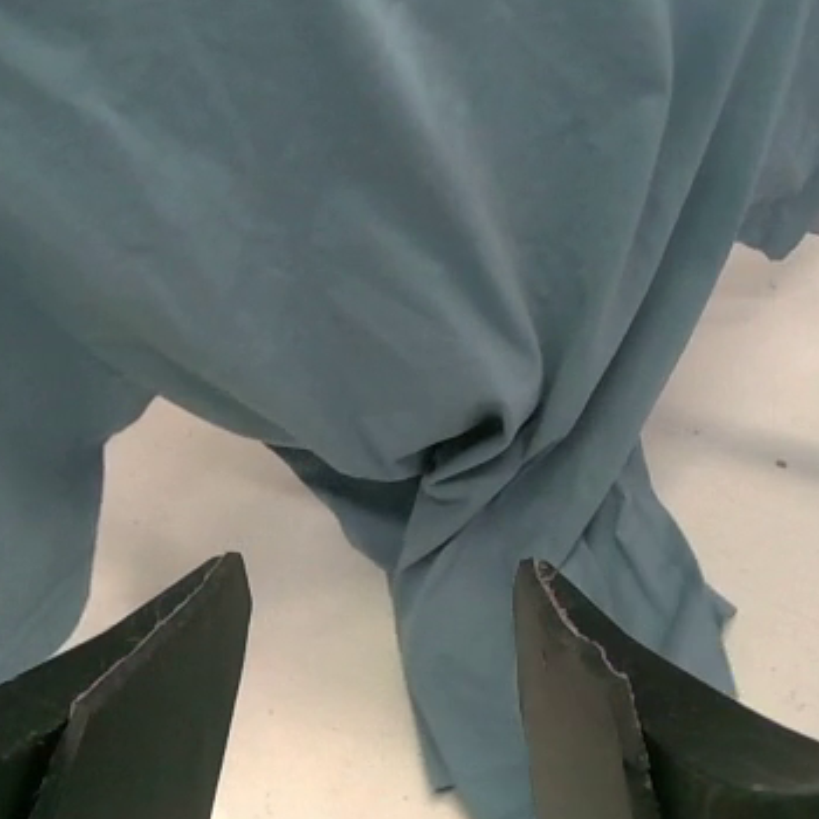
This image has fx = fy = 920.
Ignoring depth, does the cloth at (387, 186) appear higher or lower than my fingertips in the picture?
Higher.
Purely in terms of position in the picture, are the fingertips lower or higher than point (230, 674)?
Higher.
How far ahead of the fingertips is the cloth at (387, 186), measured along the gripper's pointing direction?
23.2 cm.
